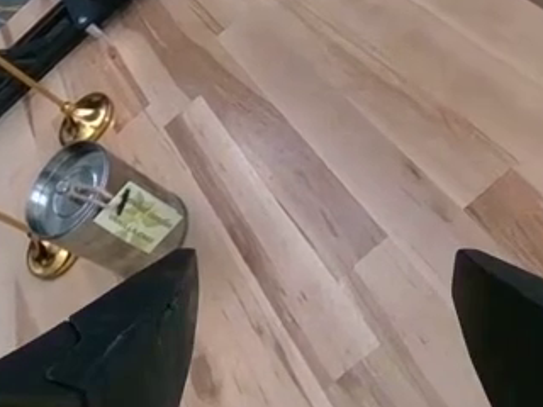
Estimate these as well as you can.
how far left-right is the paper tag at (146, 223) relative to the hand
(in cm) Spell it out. left: eleven centimetres
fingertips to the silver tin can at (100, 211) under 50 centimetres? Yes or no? yes
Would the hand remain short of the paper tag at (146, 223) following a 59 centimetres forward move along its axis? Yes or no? no
